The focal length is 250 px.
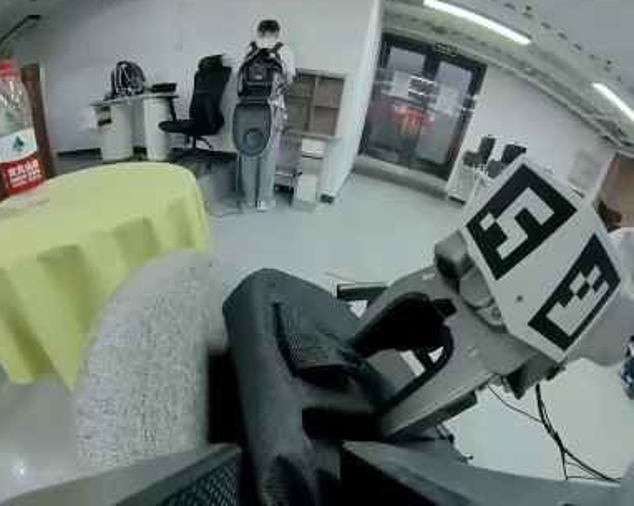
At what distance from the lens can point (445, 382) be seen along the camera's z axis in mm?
119

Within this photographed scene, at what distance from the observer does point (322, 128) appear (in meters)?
2.434

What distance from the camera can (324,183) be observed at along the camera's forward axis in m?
2.724

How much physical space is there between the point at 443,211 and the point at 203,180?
3296mm

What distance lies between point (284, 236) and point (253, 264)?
0.473 m

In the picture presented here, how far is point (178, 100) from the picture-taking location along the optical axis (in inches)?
97.53

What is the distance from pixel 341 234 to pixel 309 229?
0.276m

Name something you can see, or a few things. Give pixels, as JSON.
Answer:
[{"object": "bag", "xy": [286, 392]}]

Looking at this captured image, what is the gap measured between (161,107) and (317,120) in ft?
5.274

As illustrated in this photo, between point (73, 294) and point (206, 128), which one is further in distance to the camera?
point (206, 128)

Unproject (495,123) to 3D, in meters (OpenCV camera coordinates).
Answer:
(3.085, -2.416, 3.911)

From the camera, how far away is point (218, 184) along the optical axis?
7.655ft

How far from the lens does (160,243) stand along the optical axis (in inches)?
16.31

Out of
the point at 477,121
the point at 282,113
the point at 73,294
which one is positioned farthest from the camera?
the point at 477,121

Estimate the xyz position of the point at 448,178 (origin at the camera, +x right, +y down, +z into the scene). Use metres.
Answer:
(2.520, -1.521, 4.686)

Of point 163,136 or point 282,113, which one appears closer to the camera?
point 282,113

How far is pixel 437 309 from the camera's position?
0.561 ft

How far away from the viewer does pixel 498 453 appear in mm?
912
